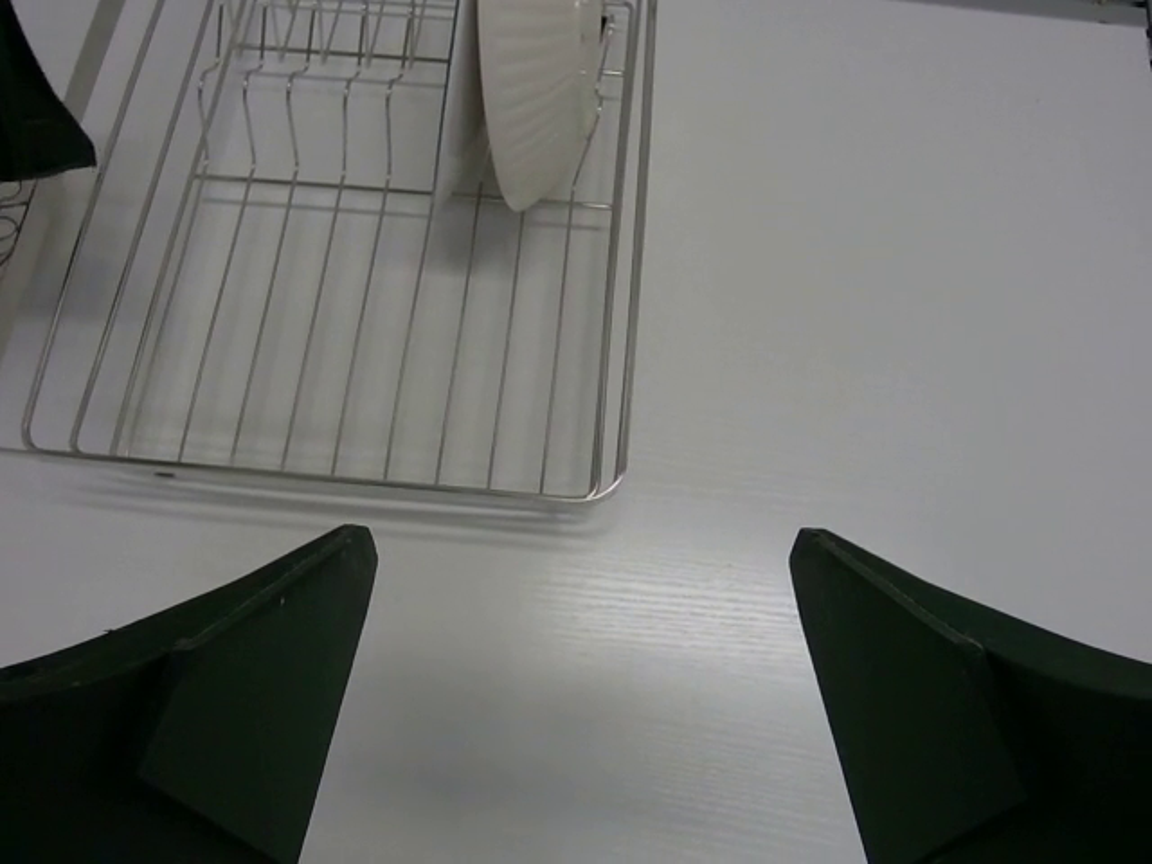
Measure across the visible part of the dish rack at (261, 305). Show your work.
Real size ≈ 39.4 cm
Opposite edges: (53, 218), (639, 256)
Size in the image = √((639 − 53)² + (256 − 218)²) = 587 px
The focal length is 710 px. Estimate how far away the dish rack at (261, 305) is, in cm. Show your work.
Distance = focal length × real size ÷ size in the image = 710 × 39.4 ÷ 587 = 47.7 cm
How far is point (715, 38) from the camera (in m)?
0.522
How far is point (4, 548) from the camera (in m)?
0.407
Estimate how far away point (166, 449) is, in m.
0.426
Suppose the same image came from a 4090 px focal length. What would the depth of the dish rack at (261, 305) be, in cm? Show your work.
Distance = focal length × real size ÷ size in the image = 4090 × 39.4 ÷ 587 = 274.5 cm
